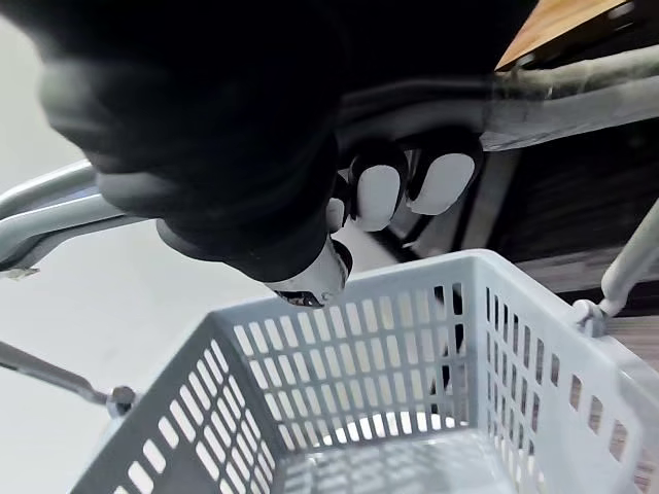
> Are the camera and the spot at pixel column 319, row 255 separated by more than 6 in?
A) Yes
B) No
B
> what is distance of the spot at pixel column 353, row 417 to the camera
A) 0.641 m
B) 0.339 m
B
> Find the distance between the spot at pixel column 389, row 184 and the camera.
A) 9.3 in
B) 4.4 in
B
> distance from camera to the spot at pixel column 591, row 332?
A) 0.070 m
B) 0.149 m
B
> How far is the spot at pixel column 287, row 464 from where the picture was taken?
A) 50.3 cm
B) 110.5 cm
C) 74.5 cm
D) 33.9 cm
D
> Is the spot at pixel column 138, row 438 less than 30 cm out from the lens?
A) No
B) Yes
B
